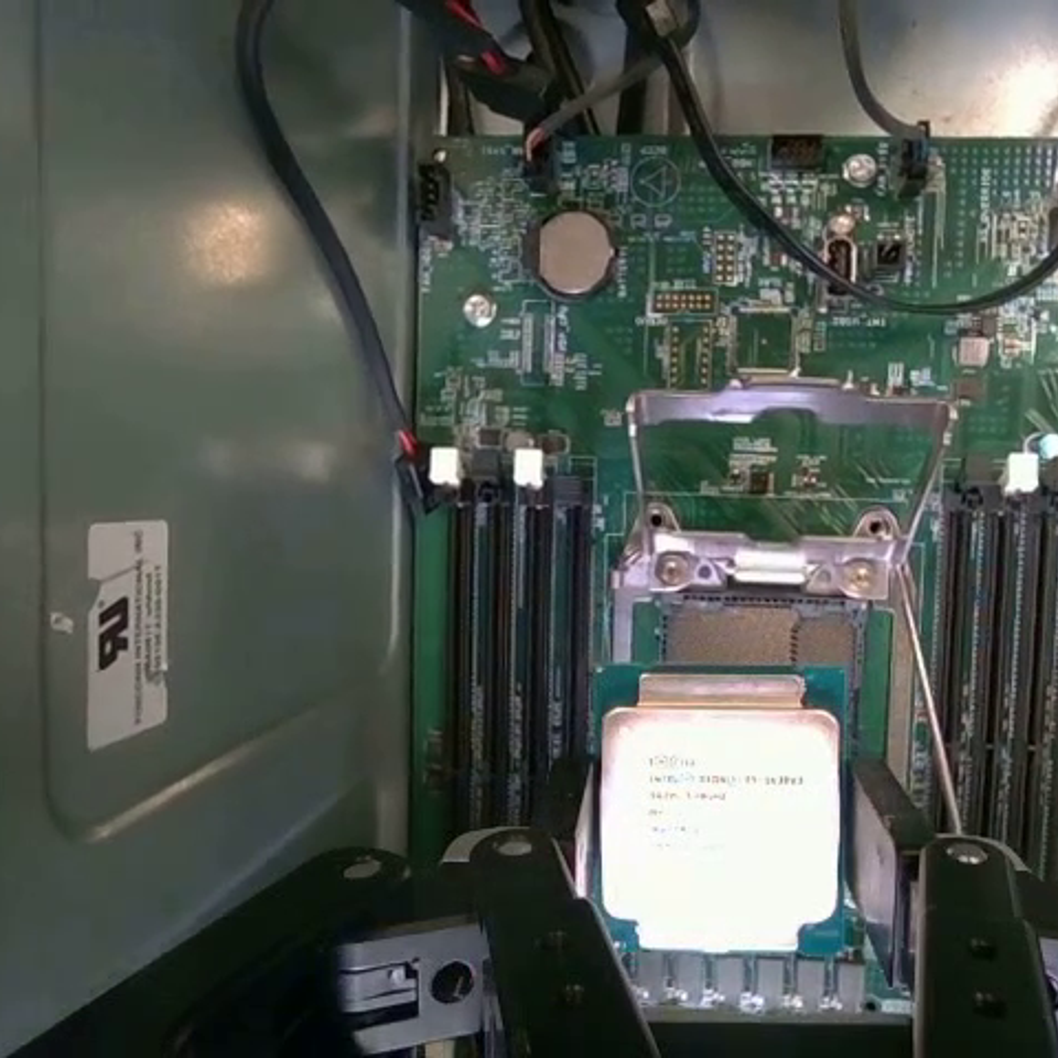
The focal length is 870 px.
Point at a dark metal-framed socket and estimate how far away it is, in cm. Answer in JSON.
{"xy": [765, 629], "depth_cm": 21.6}
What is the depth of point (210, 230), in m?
0.137
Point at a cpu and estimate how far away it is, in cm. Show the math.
Position in the image: (724, 827)
Edges: (717, 954), (720, 674)
Span in pixels = sqrt((720 - 717)**2 + (954 - 674)**2) = 280 px
Real span ~ 4.5 cm
Distance = focal length * real span / span in pixels = 870 * 4.5 / 280 = 14.0 cm
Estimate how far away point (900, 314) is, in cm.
21.6
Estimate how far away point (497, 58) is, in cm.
18.2
